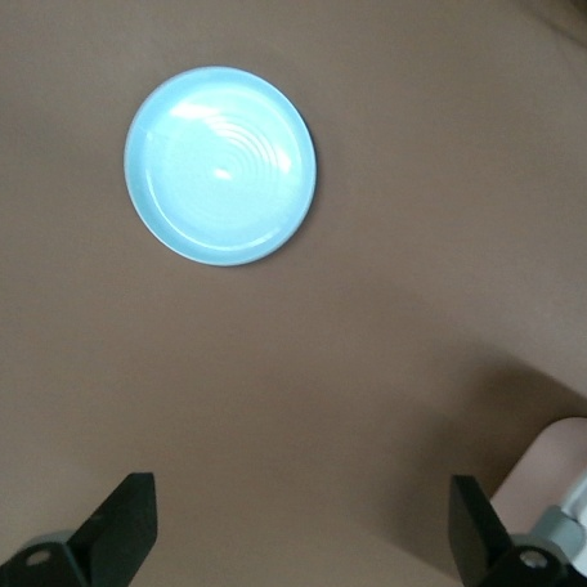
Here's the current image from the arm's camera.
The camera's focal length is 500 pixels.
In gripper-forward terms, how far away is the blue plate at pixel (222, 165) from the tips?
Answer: About 34.6 centimeters
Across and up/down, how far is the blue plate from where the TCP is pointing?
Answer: Left 10.1 centimeters and up 18.0 centimeters
